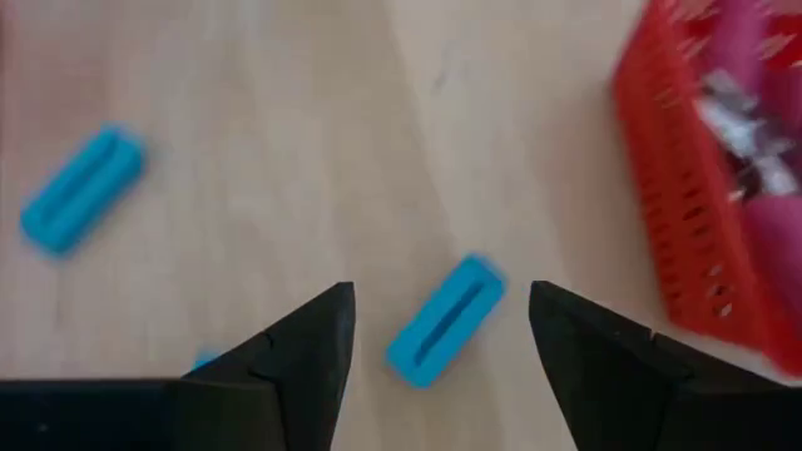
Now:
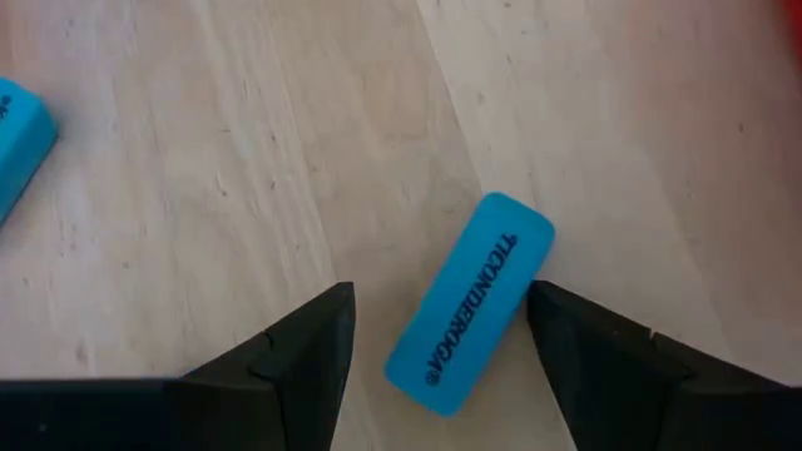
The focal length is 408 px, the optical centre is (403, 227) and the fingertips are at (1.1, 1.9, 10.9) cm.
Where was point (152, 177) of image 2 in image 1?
[215, 208]
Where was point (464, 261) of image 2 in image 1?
[444, 293]
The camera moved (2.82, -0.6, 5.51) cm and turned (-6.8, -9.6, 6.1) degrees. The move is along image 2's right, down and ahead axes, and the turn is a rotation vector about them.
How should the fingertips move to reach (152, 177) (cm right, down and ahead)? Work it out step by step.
In image 1: (215, 208)
Lens distortion: small
With the camera's turn undone = (215, 208) rotated by (6.8, 9.6, -6.1) degrees = (288, 177)
Shift in x = 288 - 152 = 136 px
Pixels from centre = 288 - 403 = -115 px
Depth = (focal length · move right - pixels from centre · move ahead) / shift = (408 · 2.82 - (-115) · 5.51) / 136 = (1150.56 - (-633.65)) / 136 = 1784.21 / 136 = 13.1 cm
Right of the camera = (x - centre x) · depth / focal length = (152 - 403) · 13.1 / 408 = -8.1 cm
Down from the camera = (y - centre y) · depth / focal length = (177 - 227) · 13.1 / 408 = -1.6 cm
Offset = (right, down, depth) - fingertips = (-8.1, -1.6, 13.1) - (1.1, 1.9, 10.9) = (-9.2, -3.5, 2.2) cm
Between the fingers? no
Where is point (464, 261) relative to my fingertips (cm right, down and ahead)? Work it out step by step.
In image 1: (444, 293)
Lens distortion: small
With the camera's turn undone = (444, 293) rotated by (6.8, 9.6, -6.1) degrees = (518, 237)
Shift in x = 518 - 464 = 54 px
Pixels from centre = 518 - 403 = 115 px
Depth = (focal length · move right - pixels from centre · move ahead) / shift = (408 · 2.82 - 115 · 5.51) / 54 = (1150.56 - 633.65) / 54 = 516.91 / 54 = 9.6 cm
Right of the camera = (x - centre x) · depth / focal length = (464 - 403) · 9.6 / 408 = 1.4 cm
Down from the camera = (y - centre y) · depth / focal length = (261 - 227) · 9.6 / 408 = 0.8 cm
Offset = (right, down, depth) - fingertips = (1.4, 0.8, 9.6) - (1.1, 1.9, 10.9) = (0.3, -1.1, -1.3) cm
Between the fingers? maybe
